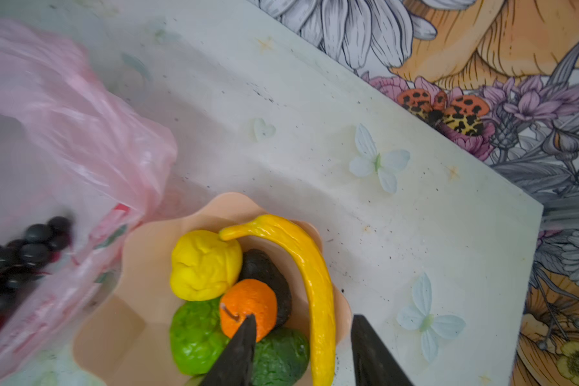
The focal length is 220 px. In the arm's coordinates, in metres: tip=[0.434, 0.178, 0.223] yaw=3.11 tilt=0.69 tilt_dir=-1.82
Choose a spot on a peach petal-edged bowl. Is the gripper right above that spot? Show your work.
Peach petal-edged bowl: pixel (134, 300)
Spot straight below the gripper: (277, 282)
Gap right in the picture ≈ -0.145 m
Gap up in the picture ≈ -0.014 m
Picture right, in the arm's axes = (cos(yaw), sin(yaw)) = (cos(3.11), sin(3.11)) = (-1.000, 0.032)
Picture up, in the arm's axes = (-sin(yaw), cos(yaw)) = (-0.032, -1.000)
Move = gap right × picture right + gap up × picture up = -0.145 × (-1.000, 0.032) + (-0.014) × (-0.032, -1.000) = (0.145, 0.009) m
Target = tip + move = (0.434, 0.178) + (0.145, 0.009) = (0.579, 0.187) m
Length of the move = √(0.145² + 0.009²) = 0.145 m
Lined up (within 0.02 m)? 0.145 ≥ 0.02, so no
